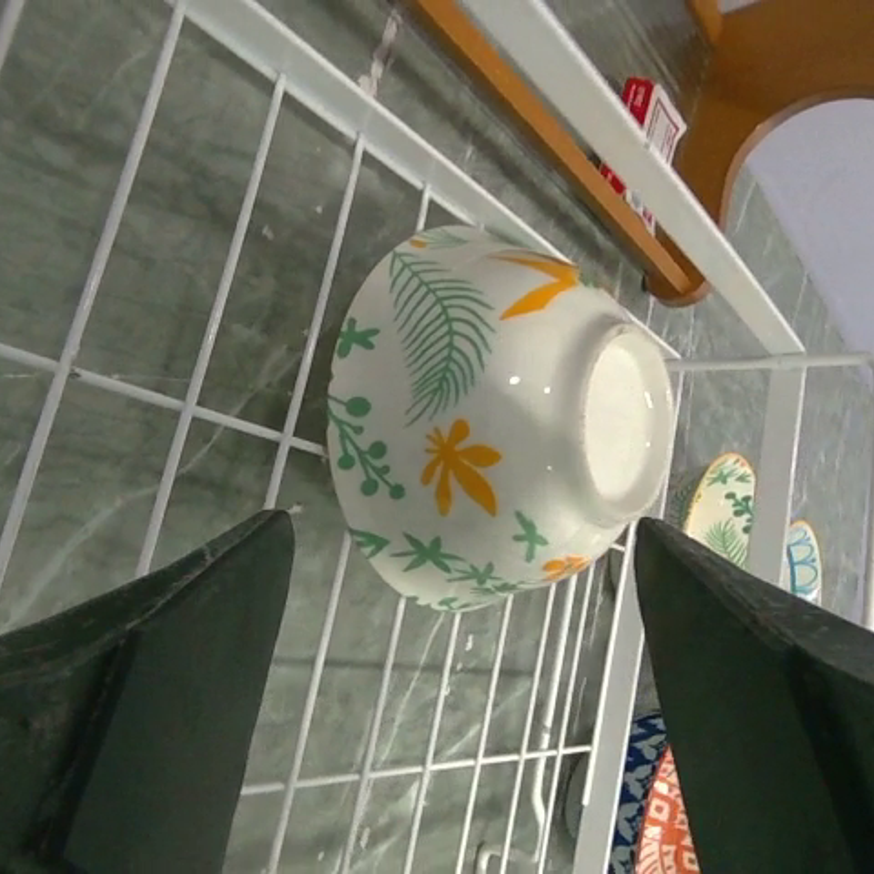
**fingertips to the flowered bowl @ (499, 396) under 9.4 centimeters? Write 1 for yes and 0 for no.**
1

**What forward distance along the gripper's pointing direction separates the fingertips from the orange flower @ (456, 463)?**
The orange flower @ (456, 463): 1.0 inches.

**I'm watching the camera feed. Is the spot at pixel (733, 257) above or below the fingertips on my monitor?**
The spot at pixel (733, 257) appears above the fingertips in the 2D image.

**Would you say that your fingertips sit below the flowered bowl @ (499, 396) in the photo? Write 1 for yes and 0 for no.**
1.

